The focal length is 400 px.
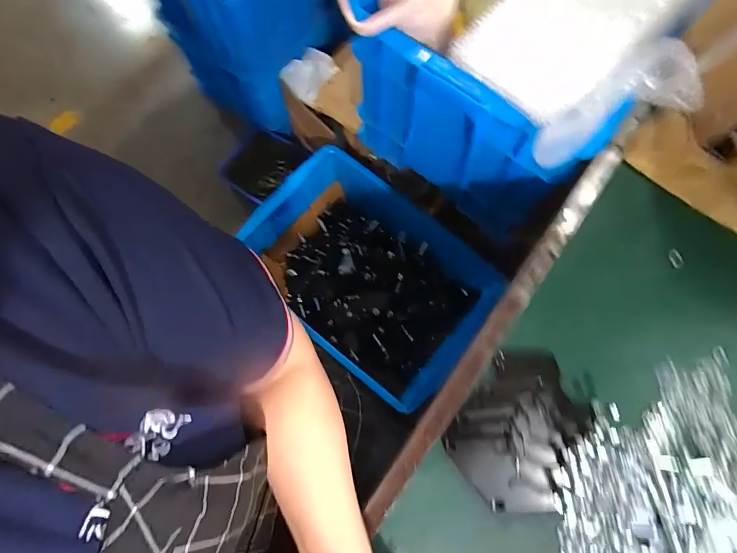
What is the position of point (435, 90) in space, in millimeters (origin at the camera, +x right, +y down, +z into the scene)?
(87, -242, 519)

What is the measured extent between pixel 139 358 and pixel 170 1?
3.466ft

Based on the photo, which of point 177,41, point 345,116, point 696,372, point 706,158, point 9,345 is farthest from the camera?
point 177,41

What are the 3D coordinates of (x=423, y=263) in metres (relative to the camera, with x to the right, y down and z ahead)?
(0.136, -0.031, 0.984)

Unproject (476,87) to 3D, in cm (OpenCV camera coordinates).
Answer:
(12.7, -22.2, 46.9)

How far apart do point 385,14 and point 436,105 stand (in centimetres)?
12.9

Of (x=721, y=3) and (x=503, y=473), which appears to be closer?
(x=503, y=473)

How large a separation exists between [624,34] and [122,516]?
0.61 metres

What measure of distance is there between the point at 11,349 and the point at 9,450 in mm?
39

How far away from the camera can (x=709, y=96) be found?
17.37 inches

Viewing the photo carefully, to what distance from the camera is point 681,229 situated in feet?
1.49

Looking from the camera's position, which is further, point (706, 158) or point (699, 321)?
point (706, 158)

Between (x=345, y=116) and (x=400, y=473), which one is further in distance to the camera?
(x=345, y=116)

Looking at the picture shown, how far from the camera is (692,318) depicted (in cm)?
42.8

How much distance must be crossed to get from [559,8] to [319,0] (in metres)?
0.72

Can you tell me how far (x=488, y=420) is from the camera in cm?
39.5

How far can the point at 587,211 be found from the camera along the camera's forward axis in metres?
0.46

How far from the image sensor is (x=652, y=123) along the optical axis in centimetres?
47.4

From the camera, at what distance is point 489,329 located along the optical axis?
439mm

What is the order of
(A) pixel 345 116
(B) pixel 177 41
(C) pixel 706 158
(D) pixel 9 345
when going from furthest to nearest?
(B) pixel 177 41
(A) pixel 345 116
(C) pixel 706 158
(D) pixel 9 345

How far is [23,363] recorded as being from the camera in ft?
0.51

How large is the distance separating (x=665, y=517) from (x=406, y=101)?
0.58 meters

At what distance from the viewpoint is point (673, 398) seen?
1.354ft
